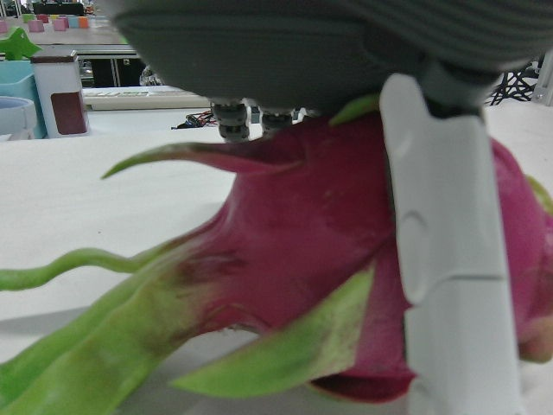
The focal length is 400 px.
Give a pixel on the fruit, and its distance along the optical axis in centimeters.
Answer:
(302, 259), 10.4 centimeters

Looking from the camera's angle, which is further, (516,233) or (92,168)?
(92,168)

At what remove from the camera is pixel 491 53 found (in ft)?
0.218

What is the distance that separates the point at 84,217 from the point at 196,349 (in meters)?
0.151

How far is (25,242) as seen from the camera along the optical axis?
0.243m

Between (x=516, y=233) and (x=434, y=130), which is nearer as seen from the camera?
(x=434, y=130)

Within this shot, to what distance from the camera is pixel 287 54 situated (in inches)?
3.23

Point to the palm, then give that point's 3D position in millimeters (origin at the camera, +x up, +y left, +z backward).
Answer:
(328, 42), at (32, -10, -78)

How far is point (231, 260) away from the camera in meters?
0.114

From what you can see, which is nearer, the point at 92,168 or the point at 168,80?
the point at 168,80

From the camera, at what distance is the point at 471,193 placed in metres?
0.068

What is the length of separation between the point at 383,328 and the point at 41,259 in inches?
8.12

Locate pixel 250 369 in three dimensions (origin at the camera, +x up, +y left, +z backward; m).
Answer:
(-0.040, 0.007, -0.099)

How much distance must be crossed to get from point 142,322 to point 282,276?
1.67 inches

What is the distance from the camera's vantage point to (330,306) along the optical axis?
9.8 centimetres

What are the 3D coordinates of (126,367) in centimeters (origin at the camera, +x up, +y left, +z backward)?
(-4.6, 4.3, -11.3)

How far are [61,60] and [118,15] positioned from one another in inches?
25.20

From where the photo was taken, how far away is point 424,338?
0.073 meters

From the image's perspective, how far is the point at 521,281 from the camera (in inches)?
3.74
